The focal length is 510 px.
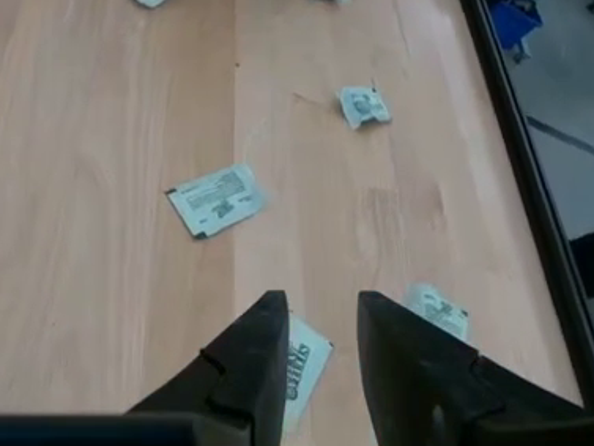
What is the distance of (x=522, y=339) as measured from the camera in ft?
1.322

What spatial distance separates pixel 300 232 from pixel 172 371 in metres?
0.123

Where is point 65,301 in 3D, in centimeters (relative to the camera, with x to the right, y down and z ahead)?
(-10.9, 3.7, 23.3)

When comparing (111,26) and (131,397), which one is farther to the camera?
(111,26)

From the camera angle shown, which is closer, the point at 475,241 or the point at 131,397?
the point at 131,397

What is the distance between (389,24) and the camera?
515mm

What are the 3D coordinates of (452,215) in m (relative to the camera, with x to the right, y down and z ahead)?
(0.127, -0.006, 0.428)

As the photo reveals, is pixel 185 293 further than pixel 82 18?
No

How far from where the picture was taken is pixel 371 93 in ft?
1.418

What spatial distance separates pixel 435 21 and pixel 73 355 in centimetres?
51.5

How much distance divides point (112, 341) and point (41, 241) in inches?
2.32

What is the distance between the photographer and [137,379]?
0.236m

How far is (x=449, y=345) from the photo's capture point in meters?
0.080

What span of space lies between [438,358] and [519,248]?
421 mm

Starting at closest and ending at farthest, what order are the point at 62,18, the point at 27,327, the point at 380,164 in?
the point at 27,327
the point at 62,18
the point at 380,164

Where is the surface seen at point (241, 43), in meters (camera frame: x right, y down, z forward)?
(-0.042, -0.135, 0.382)

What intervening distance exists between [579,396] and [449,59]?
345 millimetres

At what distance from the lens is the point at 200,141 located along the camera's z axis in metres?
0.319

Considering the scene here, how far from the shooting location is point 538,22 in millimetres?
2630

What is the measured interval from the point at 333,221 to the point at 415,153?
0.129 meters

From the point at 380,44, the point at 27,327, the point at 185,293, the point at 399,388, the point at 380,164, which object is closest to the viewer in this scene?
the point at 399,388

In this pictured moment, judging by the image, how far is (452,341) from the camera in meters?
0.081

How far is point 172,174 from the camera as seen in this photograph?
0.975 feet
